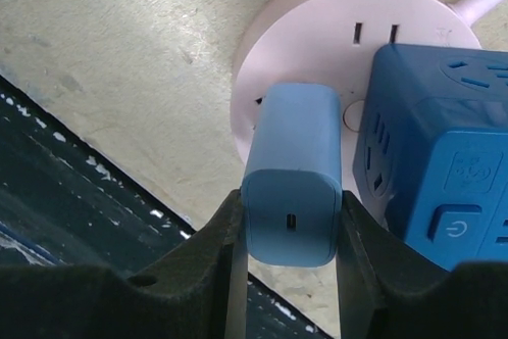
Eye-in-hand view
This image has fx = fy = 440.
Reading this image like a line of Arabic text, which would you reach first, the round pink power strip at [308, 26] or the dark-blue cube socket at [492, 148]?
the dark-blue cube socket
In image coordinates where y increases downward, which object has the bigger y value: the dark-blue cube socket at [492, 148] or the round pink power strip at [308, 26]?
the dark-blue cube socket
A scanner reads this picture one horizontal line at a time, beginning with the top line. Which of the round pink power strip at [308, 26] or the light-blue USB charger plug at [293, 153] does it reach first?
the round pink power strip
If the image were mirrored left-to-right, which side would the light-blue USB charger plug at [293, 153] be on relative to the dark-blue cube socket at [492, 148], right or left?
right
